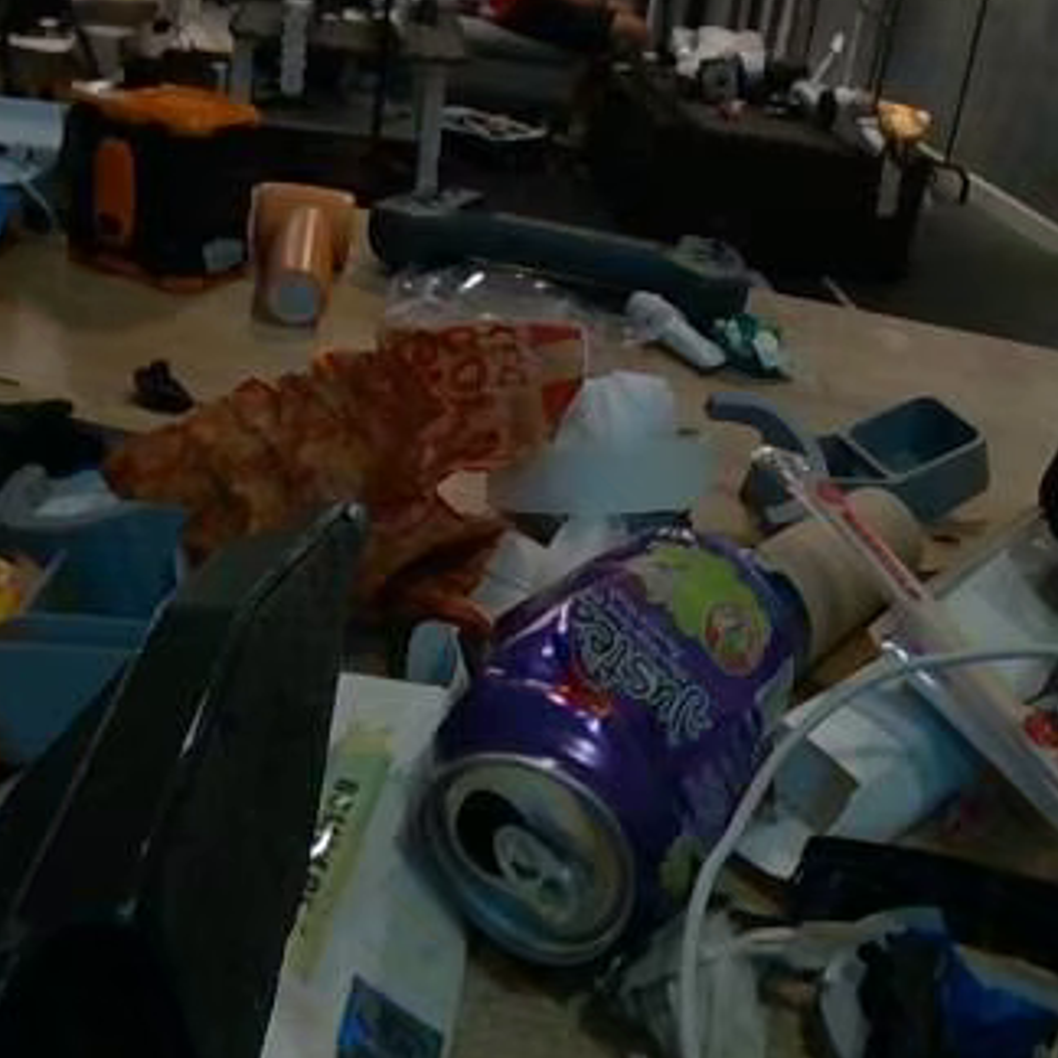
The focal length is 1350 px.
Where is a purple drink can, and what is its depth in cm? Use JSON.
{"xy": [599, 749], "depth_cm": 28.6}
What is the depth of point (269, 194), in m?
0.703
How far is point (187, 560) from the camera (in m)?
0.404
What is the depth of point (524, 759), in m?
0.281
